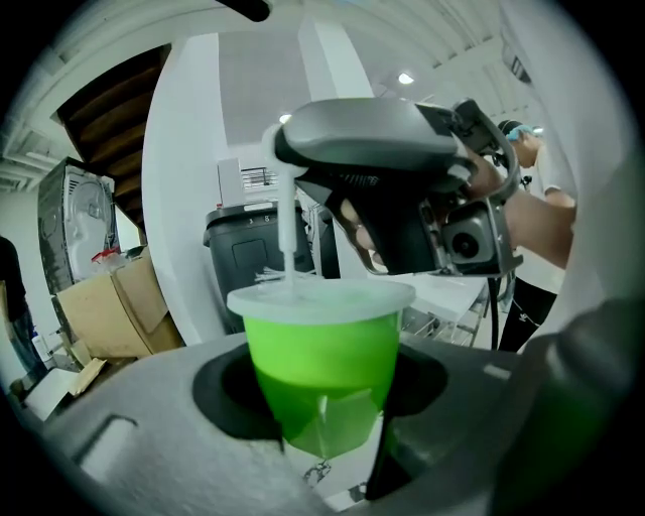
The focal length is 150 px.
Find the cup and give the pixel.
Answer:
[323,354]

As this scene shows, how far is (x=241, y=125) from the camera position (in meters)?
3.641

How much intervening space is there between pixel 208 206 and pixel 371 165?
149.1 centimetres

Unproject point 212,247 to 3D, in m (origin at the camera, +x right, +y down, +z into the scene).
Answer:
(-0.545, -0.043, 0.649)

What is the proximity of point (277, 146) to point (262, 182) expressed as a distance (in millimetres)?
5785

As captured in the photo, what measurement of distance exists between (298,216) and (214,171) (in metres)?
1.399

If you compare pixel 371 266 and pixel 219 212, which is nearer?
pixel 371 266

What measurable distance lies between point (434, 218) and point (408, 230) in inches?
1.28

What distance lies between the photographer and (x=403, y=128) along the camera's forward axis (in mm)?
46

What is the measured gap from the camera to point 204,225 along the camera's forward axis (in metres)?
0.943

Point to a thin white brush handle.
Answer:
[287,227]

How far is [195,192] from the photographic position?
32.07 inches

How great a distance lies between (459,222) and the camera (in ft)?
0.255

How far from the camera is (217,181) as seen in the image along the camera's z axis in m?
1.470

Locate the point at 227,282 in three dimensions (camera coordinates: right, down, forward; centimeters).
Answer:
(-47.5, 13.1, 67.3)

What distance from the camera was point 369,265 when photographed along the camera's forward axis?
10.3 cm

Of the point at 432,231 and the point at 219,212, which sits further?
the point at 219,212

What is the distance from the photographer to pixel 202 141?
0.924m

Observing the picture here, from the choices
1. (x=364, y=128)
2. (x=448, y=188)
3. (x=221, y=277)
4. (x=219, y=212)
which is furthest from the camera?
(x=221, y=277)
